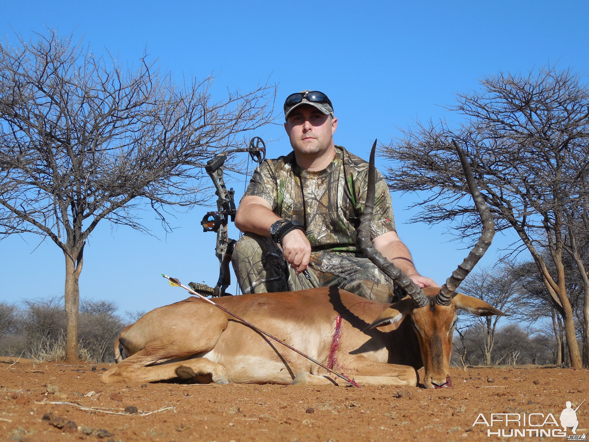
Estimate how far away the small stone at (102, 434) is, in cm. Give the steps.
Endpoints: (92, 432), (113, 436)
True span: about 8.9 cm
Span in pixels = sqrt((113 - 92)^2 + (436 - 432)^2) = 21 px
Focal length: about 550 px
Depth = focal length * true span / span in pixels = 550 * 8.9 / 21 = 233.1 cm
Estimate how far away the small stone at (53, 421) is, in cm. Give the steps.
Endpoints: (43, 415), (64, 424)
True span: about 10.4 cm
Span in pixels = sqrt((64 - 43)^2 + (424 - 415)^2) = 23 px
Depth = focal length * true span / span in pixels = 550 * 10.4 / 23 = 248.7 cm
